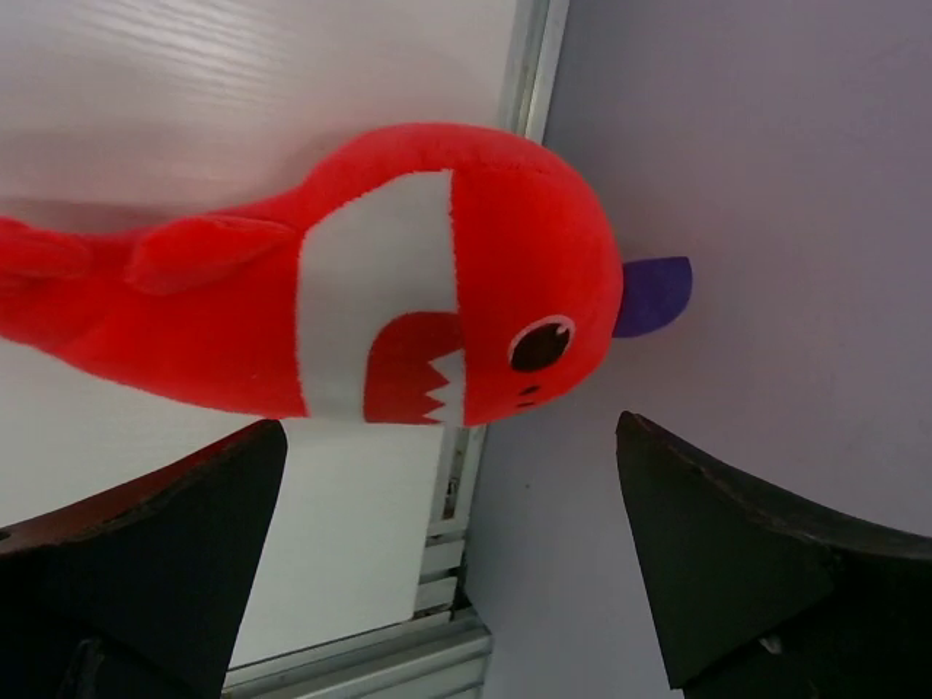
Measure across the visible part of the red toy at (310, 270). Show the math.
Physical span ~ 7.3 cm
Edges: (310, 174), (310, 415)
Apparent span = 415 - 174 = 241 px
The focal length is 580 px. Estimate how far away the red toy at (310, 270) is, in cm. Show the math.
Distance = focal length * physical span / apparent span = 580 * 7.3 / 241 = 17.6 cm
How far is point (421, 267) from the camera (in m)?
0.159
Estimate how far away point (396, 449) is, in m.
0.290
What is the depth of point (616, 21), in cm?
25.0
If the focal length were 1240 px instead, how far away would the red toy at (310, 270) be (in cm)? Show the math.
Distance = focal length * physical span / apparent span = 1240 * 7.3 / 241 = 37.6 cm
